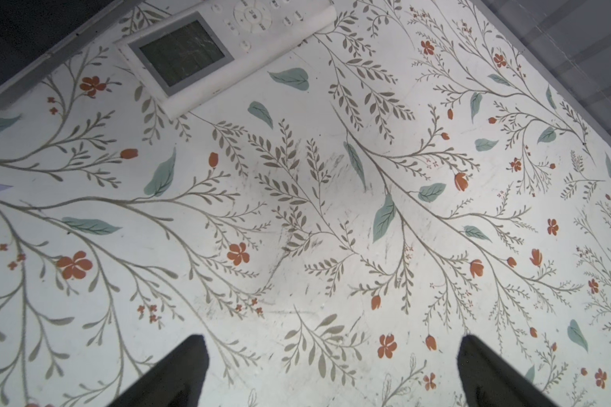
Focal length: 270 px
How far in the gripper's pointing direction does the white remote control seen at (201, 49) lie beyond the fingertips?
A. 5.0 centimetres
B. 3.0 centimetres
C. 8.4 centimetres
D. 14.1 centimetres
D.
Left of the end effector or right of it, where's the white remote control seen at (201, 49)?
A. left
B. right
A.
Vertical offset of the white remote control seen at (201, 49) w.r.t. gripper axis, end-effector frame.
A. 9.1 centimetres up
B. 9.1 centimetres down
A.
